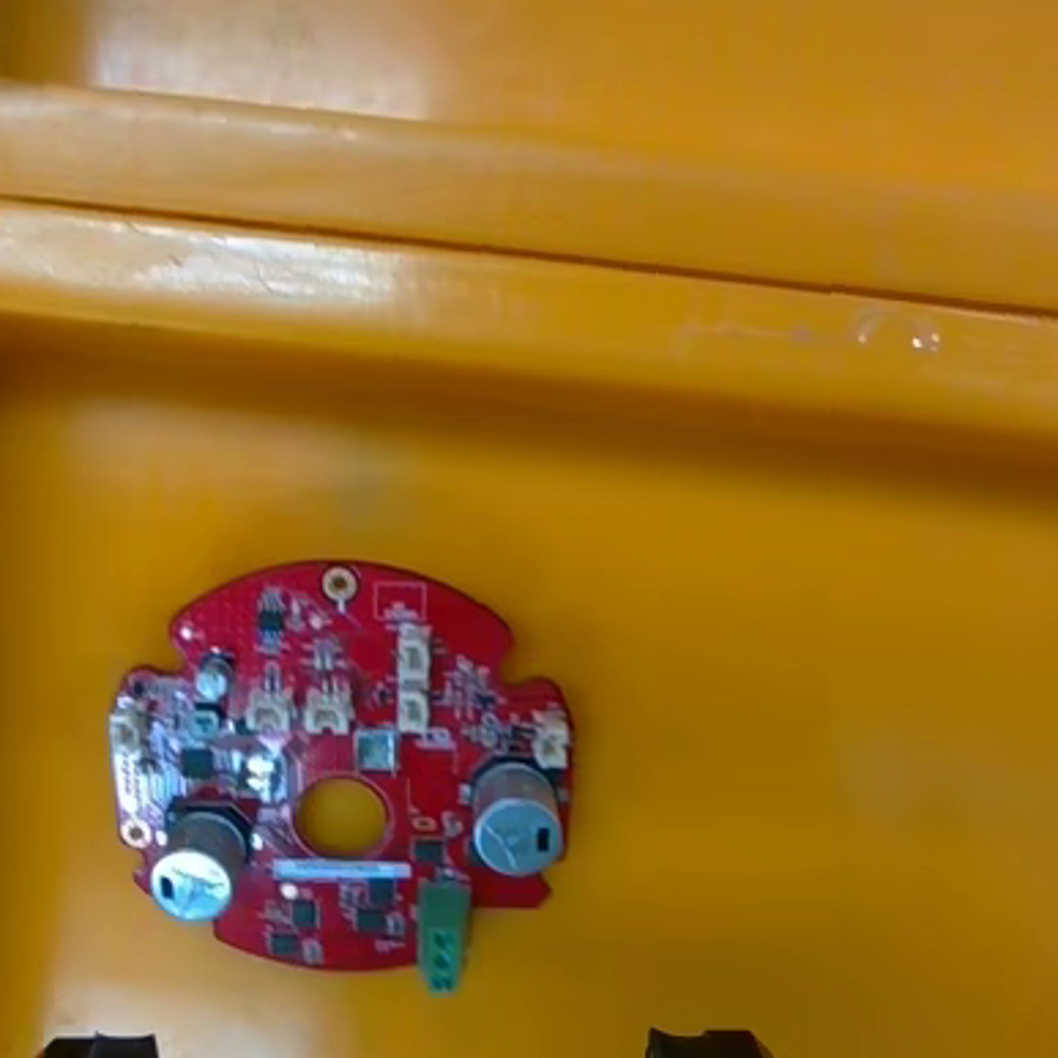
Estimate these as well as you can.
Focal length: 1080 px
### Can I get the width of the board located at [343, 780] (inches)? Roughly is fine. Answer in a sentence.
The width of the board located at [343, 780] is 4 inches.

